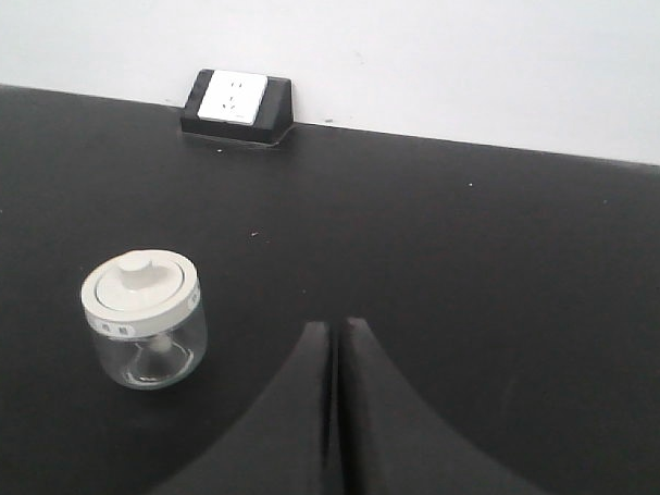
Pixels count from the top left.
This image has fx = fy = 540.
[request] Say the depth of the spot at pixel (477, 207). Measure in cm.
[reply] 62.7 cm
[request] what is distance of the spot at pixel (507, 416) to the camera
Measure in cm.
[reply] 39.5 cm
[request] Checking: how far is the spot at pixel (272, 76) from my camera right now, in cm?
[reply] 79.2 cm
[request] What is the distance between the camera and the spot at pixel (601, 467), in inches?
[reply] 14.3 in
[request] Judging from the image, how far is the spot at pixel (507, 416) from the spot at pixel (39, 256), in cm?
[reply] 46.6 cm
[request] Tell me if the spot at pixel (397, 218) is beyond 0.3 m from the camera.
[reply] Yes
